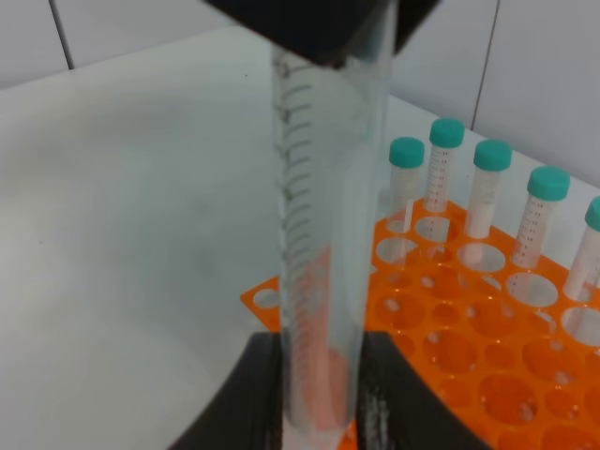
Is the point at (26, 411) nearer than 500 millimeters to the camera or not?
yes

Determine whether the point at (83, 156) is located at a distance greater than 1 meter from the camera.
no

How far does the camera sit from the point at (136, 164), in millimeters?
Looks like 533 millimeters.

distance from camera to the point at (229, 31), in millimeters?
I'd estimate 791 millimeters.

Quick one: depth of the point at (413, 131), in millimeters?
About 587 millimeters.

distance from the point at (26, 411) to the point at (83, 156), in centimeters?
Around 27.9 centimeters.

